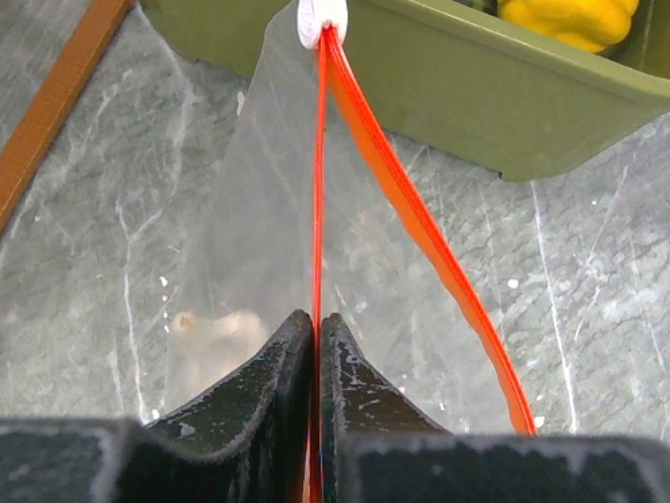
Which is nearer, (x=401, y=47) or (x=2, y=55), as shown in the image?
(x=401, y=47)

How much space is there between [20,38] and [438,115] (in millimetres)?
291

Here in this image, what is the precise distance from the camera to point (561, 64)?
26.6 cm

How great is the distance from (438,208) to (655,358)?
189mm

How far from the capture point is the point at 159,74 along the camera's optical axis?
41.2cm

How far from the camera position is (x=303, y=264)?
38.9 cm

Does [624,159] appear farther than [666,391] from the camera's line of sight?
Yes

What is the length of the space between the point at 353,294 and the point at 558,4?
0.239 meters

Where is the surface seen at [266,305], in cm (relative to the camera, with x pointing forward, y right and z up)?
(37.9, -4.5, -3.5)

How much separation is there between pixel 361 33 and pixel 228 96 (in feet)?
0.480

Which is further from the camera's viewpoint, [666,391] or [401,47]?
[666,391]

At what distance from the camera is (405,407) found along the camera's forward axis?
85 millimetres

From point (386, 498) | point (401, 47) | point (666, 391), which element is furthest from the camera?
point (666, 391)

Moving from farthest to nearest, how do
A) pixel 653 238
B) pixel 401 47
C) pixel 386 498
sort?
pixel 653 238 → pixel 401 47 → pixel 386 498

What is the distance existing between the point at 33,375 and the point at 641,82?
0.364 m

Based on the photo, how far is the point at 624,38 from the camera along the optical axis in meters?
0.431

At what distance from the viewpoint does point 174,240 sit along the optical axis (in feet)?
1.250

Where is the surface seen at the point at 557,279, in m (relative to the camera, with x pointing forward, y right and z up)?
(0.417, 0.160, -0.020)

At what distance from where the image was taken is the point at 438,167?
1.400 feet

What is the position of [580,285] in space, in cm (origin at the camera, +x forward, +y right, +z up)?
(41.9, 17.8, -2.4)

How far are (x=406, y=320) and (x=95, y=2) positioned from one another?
0.301m

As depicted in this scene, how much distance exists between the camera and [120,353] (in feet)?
1.168

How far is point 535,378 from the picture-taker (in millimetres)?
395
